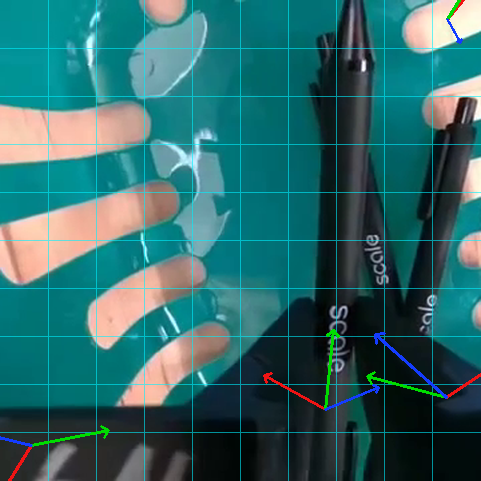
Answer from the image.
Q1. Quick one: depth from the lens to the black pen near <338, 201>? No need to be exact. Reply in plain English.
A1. It's about 9 cm away.

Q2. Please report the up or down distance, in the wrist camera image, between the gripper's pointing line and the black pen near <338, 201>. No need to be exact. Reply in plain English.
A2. Move 3 cm up.

